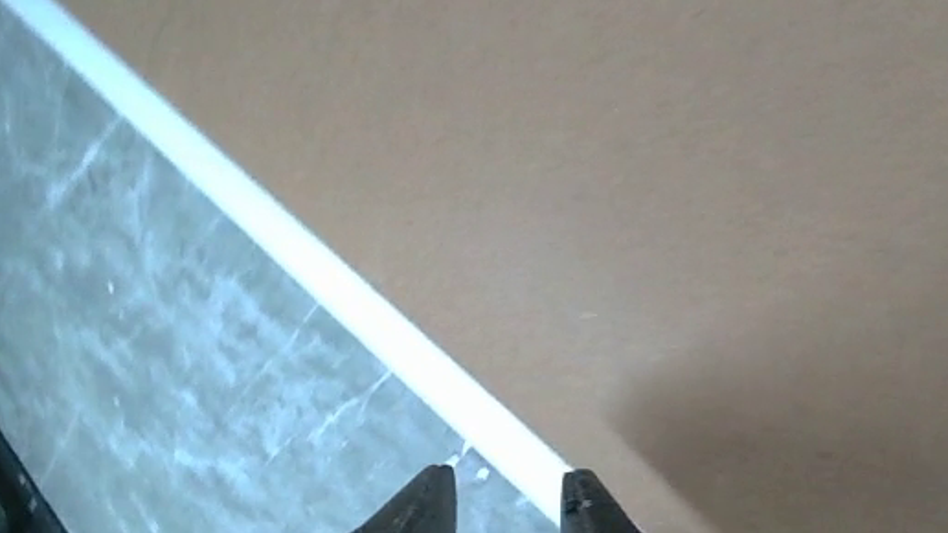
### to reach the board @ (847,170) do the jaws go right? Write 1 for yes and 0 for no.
1

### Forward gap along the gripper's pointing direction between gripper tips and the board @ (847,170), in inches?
2

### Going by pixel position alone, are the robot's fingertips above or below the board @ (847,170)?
below

